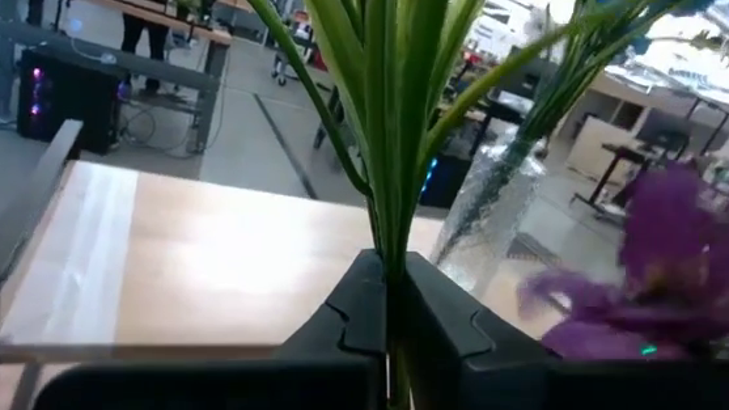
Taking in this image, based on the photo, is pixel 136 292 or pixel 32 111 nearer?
pixel 136 292

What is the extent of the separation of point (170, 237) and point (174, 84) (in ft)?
10.45

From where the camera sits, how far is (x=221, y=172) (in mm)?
2703

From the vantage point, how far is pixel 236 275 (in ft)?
0.88

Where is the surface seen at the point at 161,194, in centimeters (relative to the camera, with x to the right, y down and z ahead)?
(-15.4, -0.8, 31.8)

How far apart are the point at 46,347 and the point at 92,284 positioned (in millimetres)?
42

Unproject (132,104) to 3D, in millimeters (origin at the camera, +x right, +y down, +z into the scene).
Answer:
(-1675, -728, 3003)

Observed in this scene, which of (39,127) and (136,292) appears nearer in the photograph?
(136,292)

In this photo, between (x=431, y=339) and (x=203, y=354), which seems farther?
(x=203, y=354)

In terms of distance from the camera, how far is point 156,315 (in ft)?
0.70

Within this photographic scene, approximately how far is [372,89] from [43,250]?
22.2cm

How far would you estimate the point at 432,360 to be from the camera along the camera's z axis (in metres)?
0.07

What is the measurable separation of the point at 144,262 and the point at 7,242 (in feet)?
0.25

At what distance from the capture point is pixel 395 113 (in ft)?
0.30

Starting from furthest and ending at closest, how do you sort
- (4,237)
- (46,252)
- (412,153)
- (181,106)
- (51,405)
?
(181,106) → (46,252) → (4,237) → (412,153) → (51,405)

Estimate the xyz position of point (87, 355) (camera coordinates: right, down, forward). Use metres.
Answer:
(-0.123, 0.067, 0.184)

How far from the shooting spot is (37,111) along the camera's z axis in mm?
2422

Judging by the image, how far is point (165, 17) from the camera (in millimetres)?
3004

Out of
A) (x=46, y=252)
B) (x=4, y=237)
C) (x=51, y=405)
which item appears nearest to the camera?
(x=51, y=405)

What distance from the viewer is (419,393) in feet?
0.26

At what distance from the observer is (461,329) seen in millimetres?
67

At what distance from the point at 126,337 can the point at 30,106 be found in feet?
9.68

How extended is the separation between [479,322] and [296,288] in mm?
220
